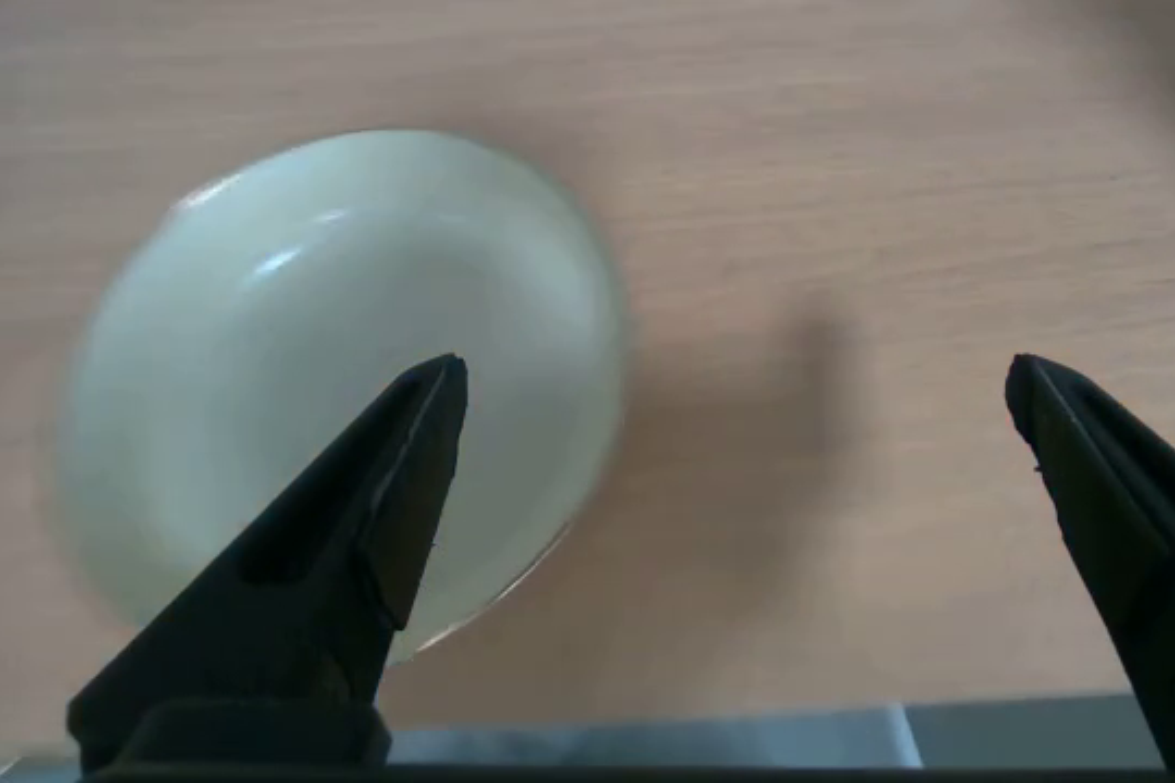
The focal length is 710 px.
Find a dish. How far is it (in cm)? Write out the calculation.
Position in the image: (323, 373)
Endpoints: (78, 347), (616, 429)
Span in the image = sqrt((616 - 78)^2 + (429 - 347)^2) = 544 px
True span: about 14.2 cm
Depth = focal length * true span / span in the image = 710 * 14.2 / 544 = 18.5 cm
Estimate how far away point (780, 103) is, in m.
0.221
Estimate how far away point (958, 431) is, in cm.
17.8
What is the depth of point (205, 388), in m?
0.192
